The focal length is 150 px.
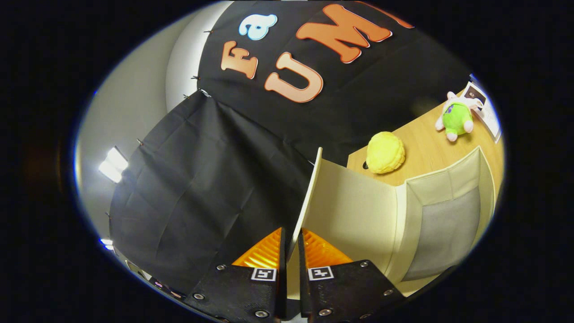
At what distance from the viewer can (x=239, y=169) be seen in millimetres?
884

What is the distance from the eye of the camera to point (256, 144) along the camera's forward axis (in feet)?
3.238

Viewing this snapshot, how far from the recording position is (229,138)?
36.24 inches

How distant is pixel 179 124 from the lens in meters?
0.820

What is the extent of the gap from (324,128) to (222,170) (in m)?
0.706

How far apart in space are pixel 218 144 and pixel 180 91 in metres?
0.971

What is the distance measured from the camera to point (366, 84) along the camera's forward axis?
51.0cm

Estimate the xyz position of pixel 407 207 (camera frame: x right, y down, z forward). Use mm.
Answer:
(226, 88, 208)

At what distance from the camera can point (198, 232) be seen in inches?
26.56

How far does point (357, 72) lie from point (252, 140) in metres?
0.807

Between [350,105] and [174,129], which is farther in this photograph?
[174,129]

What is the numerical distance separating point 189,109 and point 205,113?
0.533 feet

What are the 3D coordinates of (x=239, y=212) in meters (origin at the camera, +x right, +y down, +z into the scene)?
(-0.315, 0.317, 0.817)

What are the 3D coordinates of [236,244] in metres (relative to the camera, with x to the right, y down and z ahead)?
(-0.336, 0.538, 0.739)

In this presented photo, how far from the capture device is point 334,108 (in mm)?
715

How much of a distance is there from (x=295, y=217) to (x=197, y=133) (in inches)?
37.80

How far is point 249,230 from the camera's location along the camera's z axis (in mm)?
801

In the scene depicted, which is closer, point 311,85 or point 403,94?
point 403,94

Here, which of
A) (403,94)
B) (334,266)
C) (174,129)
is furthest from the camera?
(174,129)

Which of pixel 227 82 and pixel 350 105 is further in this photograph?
pixel 227 82

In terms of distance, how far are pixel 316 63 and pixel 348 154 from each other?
68.8cm

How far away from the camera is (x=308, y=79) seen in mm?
621

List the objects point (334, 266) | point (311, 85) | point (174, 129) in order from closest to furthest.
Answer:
point (334, 266)
point (311, 85)
point (174, 129)
